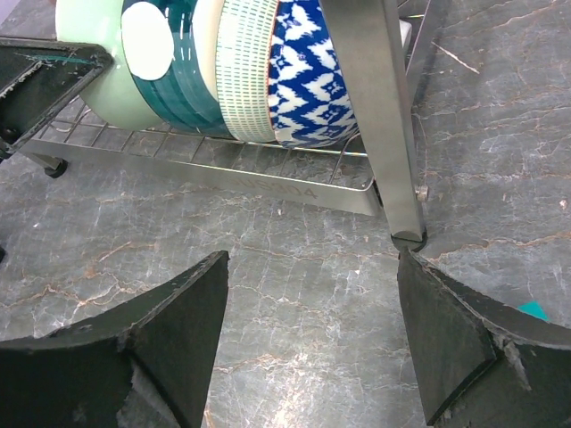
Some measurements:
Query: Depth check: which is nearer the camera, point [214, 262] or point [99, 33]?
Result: point [214, 262]
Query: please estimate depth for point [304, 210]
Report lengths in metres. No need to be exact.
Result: 0.29 meters
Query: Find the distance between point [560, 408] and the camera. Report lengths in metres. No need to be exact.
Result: 0.05 meters
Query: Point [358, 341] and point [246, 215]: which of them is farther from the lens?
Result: point [246, 215]
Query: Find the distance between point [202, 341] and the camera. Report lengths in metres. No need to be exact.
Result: 0.11 meters
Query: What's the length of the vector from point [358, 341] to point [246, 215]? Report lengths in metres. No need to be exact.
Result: 0.13 meters
